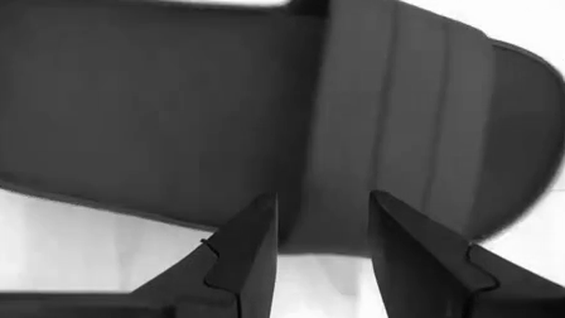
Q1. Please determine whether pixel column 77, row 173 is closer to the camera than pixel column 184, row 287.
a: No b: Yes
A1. a

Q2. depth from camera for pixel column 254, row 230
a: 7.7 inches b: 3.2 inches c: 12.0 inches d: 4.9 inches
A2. b

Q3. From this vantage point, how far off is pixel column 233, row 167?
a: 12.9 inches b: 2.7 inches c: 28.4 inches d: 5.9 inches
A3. d

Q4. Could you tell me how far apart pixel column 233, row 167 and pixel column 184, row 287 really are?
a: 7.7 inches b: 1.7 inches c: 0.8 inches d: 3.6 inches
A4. d

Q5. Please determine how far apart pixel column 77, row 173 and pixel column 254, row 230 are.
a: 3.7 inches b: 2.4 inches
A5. a

